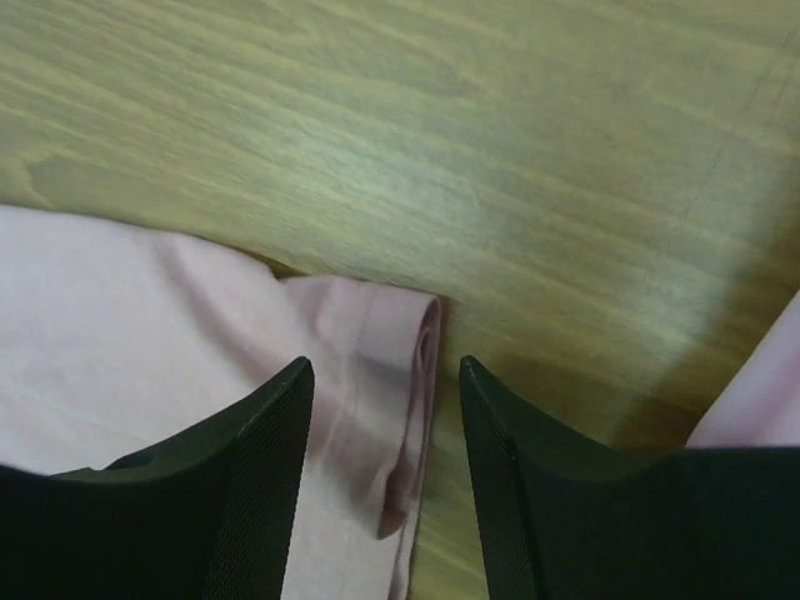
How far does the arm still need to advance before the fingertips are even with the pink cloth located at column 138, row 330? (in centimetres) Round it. Counting only the direction the gripper points, the pink cloth located at column 138, row 330 is ahead of the jaw tips by 5 centimetres.
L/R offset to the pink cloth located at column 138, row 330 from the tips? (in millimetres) I need to move sideways to line up with the pink cloth located at column 138, row 330, and the move is 110 millimetres to the left.
